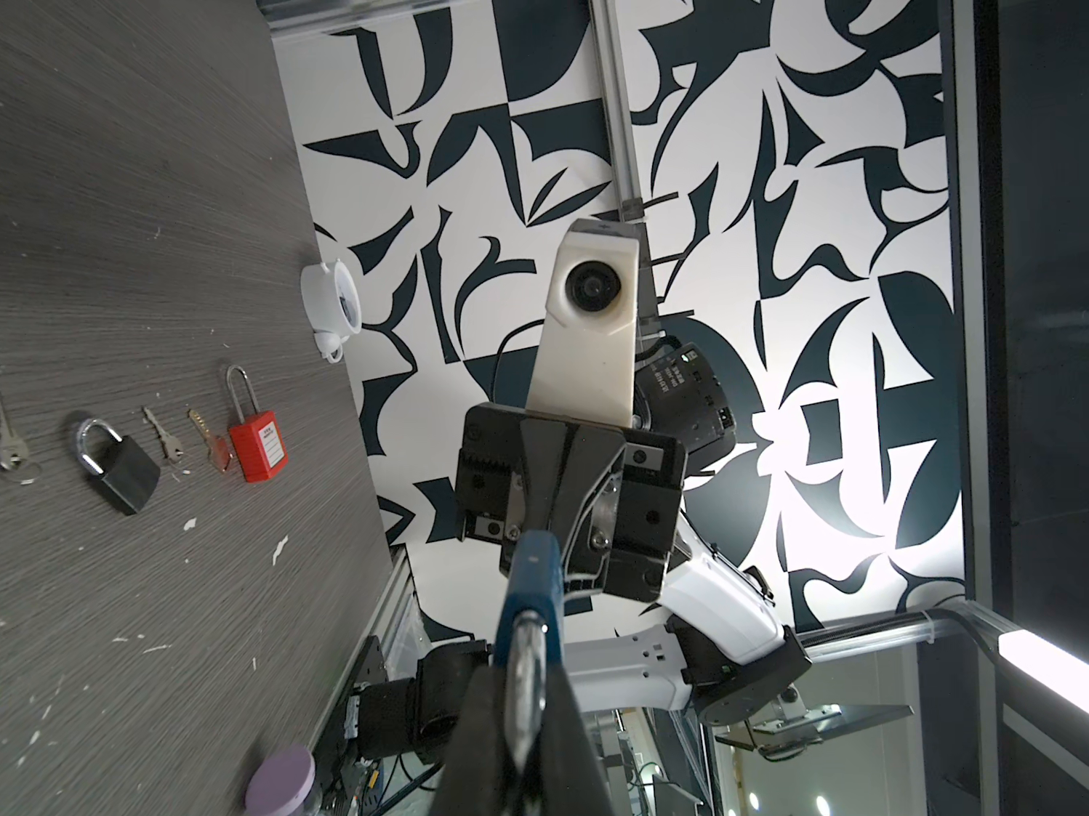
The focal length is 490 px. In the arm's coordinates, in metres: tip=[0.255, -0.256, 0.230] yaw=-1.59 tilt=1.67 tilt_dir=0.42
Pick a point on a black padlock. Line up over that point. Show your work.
Black padlock: pixel (126, 479)
Spot straight below the gripper: left of the image
Error right in the image ≈ -0.064 m, after correcting for the viewing angle (in raw pixels, the point is right of the landing spot)
Error up in the image ≈ 0.173 m
Image right, in the arm's axes = (cos(yaw), sin(yaw)) = (cos(-1.59), sin(-1.59)) = (-0.019, -1.000)
Image up, in the arm's axes = (-sin(yaw), cos(yaw)) = (1.000, -0.019)
Move = error right × image right + error up × image up = -0.064 × (-0.019, -1.000) + 0.173 × (1.000, -0.019) = (0.174, 0.061) m
Goal = tip + move = (0.255, -0.256) + (0.174, 0.061) = (0.429, -0.195) m
Length of the move = √(0.174² + 0.061²) = 0.184 m
Lined up to begin with (within 0.02 m)? 0.184 ≥ 0.02, so no
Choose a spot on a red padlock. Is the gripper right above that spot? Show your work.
Red padlock: pixel (257, 440)
Spot straight below the gripper: left of the image
Error right in the image ≈ -0.075 m, after correcting for the viewing angle (in raw pixels, the point is right of the landing spot)
Error up in the image ≈ 0.296 m
Image right, in the arm's axes = (cos(yaw), sin(yaw)) = (cos(-1.59), sin(-1.59)) = (-0.019, -1.000)
Image up, in the arm's axes = (-sin(yaw), cos(yaw)) = (1.000, -0.019)
Move = error right × image right + error up × image up = -0.075 × (-0.019, -1.000) + 0.296 × (1.000, -0.019) = (0.297, 0.069) m
Goal = tip + move = (0.255, -0.256) + (0.297, 0.069) = (0.552, -0.187) m
Length of the move = √(0.297² + 0.069²) = 0.305 m
Lined up (within 0.02 m)? 0.305 ≥ 0.02, so no
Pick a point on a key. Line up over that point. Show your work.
Key: pixel (170, 440)
Spot straight below the gripper: left of the image
Error right in the image ≈ -0.083 m, after correcting for the viewing angle (in raw pixels, the point is right of the landing spot)
Error up in the image ≈ 0.225 m
Image right, in the arm's axes = (cos(yaw), sin(yaw)) = (cos(-1.59), sin(-1.59)) = (-0.019, -1.000)
Image up, in the arm's axes = (-sin(yaw), cos(yaw)) = (1.000, -0.019)
Move = error right × image right + error up × image up = -0.083 × (-0.019, -1.000) + 0.225 × (1.000, -0.019) = (0.227, 0.079) m
Goal = tip + move = (0.255, -0.256) + (0.227, 0.079) = (0.482, -0.177) m
Length of the move = √(0.227² + 0.079²) = 0.240 m
Lined up to begin with (within 0.02 m)? 0.240 ≥ 0.02, so no
